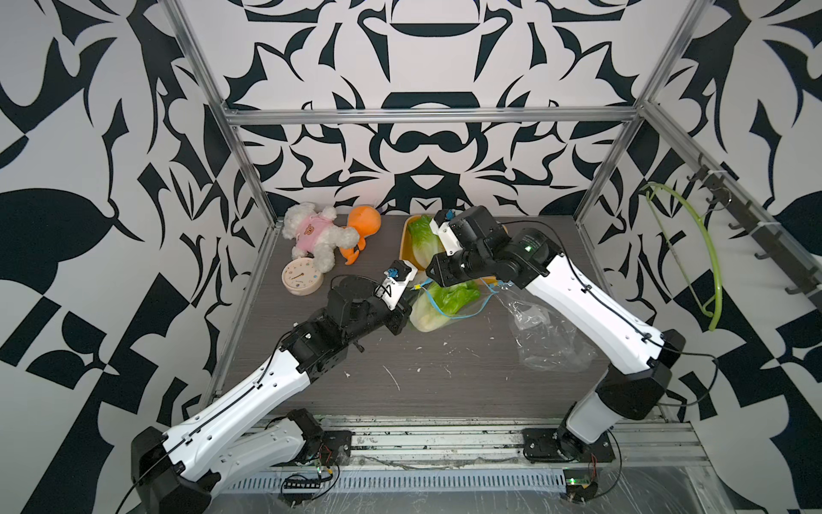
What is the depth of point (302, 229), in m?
1.085
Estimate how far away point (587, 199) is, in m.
1.194
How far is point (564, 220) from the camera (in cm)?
127.1
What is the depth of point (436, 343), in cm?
92.2
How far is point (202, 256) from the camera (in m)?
0.872
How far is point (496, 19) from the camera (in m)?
0.780
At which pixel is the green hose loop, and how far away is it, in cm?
(666, 189), 82.2 cm
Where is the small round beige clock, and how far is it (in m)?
(300, 276), 1.020 m
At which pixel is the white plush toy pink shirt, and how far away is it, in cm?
(314, 233), 106.8 cm
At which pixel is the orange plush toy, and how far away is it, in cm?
(366, 220), 111.9 cm
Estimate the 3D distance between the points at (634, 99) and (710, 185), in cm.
38.4
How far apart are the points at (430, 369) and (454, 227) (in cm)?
49.2
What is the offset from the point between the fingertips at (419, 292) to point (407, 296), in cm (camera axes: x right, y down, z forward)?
-2.6, -0.1, -6.4
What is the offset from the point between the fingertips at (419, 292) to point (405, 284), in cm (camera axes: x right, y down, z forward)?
-2.9, -2.7, -10.2
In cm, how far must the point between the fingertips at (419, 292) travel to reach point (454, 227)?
21.6
